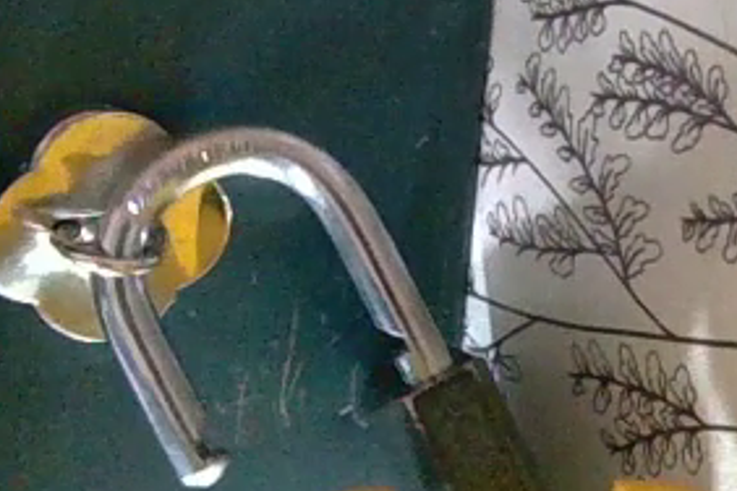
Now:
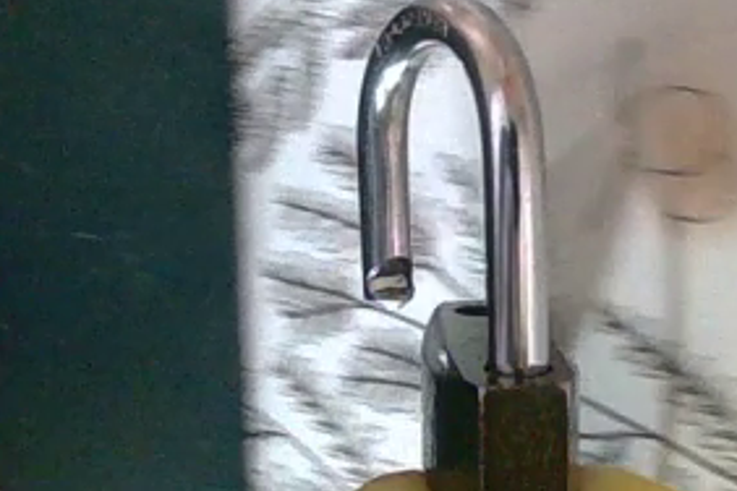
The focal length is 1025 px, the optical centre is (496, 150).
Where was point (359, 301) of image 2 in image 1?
out of view
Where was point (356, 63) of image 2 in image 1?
out of view
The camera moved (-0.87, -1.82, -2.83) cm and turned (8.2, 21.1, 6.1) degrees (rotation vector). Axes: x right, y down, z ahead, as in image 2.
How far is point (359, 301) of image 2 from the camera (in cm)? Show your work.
In image 1: out of view, so can't triangulate
Depth ≈ 12.3 cm
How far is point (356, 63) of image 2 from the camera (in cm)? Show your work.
In image 1: out of view, so can't triangulate
Depth ≈ 12.1 cm
